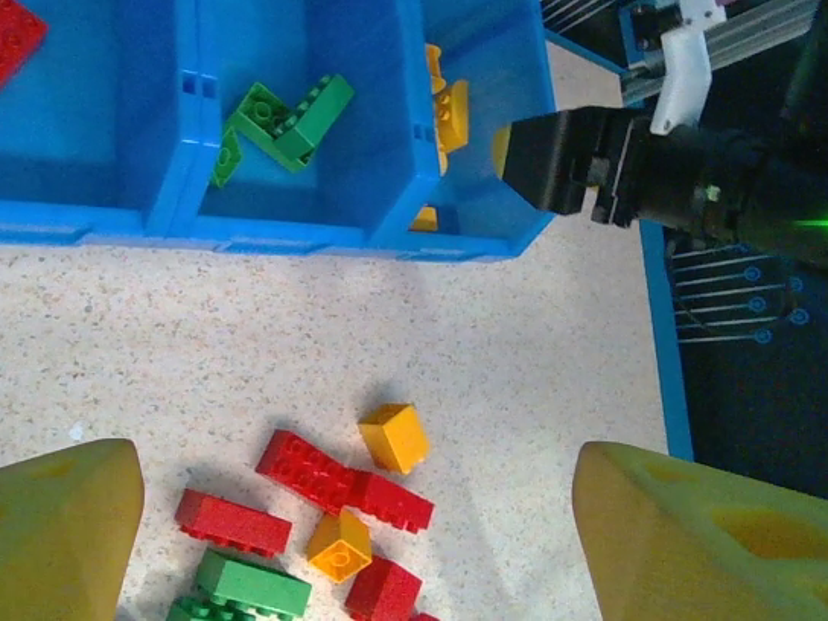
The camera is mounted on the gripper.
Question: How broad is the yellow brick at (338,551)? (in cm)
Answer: 4.0 centimeters

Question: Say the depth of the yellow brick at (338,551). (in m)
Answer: 0.393 meters

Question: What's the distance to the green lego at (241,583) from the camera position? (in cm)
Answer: 34.3 centimeters

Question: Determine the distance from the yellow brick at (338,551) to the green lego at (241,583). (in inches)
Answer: 3.0 inches

